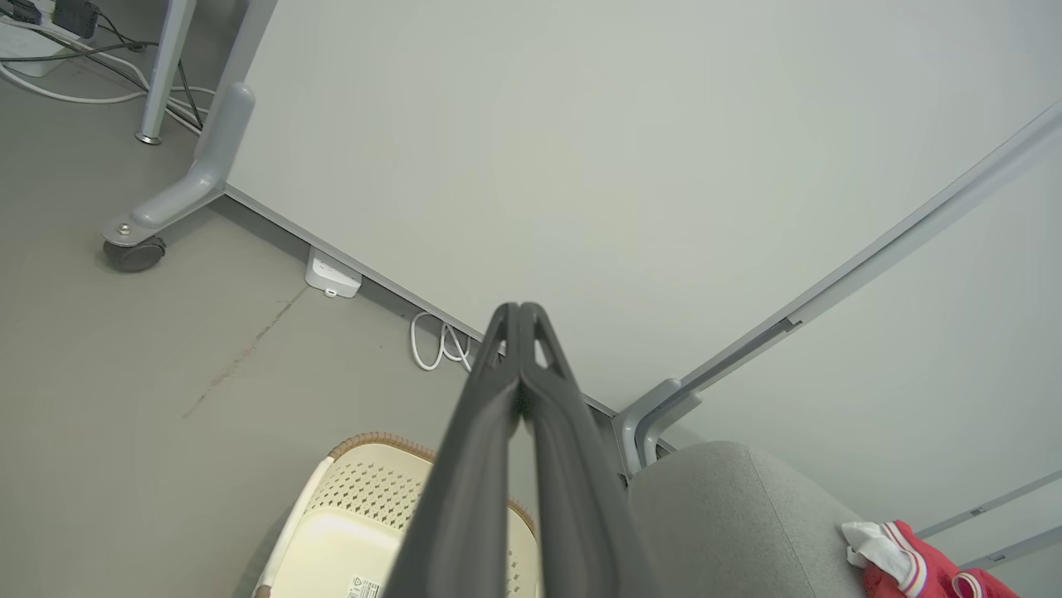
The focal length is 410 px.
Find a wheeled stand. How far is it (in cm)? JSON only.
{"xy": [134, 250], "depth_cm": 52.2}
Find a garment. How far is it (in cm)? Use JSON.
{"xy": [913, 571], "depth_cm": 45.0}
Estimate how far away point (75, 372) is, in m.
0.430
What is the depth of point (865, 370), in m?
0.887
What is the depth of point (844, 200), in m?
0.674
